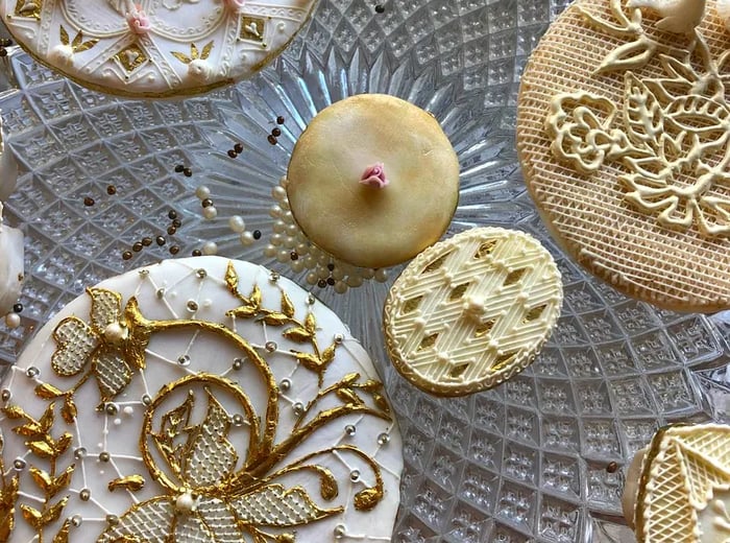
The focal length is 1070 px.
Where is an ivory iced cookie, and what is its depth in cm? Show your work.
Position in the image: (471, 311)
Opposite edges: (396, 368), (549, 253)
Size in the image = sqrt((549 - 396)^2 + (368 - 253)^2) = 191 px
Real size ≈ 5.0 cm
Depth = focal length * real size / size in the image = 1070 * 5.0 / 191 = 28.0 cm
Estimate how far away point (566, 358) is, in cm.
31.9
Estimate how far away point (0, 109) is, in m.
0.310
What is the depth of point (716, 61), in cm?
29.1
